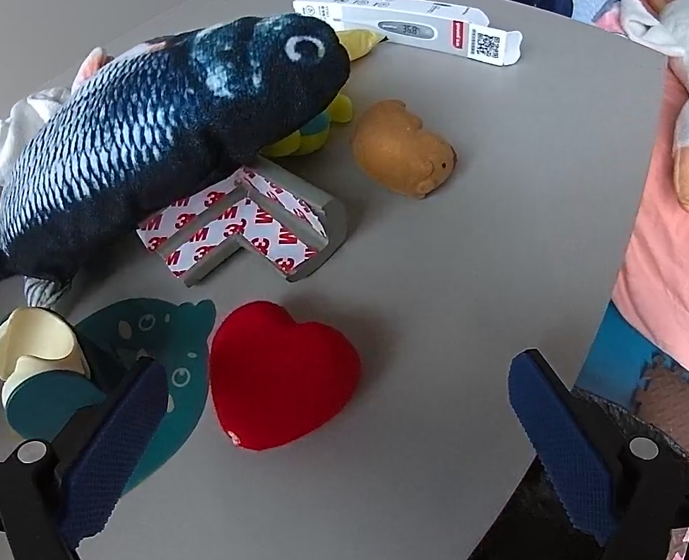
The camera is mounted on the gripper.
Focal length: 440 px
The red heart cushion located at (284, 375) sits 12.4 centimeters from the camera.
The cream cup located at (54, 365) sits 10.7 centimeters from the camera.
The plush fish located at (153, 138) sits 12.1 centimeters from the camera.
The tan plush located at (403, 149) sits 16.9 centimeters from the camera.
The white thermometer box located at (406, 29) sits 25.8 centimeters from the camera.
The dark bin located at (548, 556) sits 54.4 centimeters from the camera.
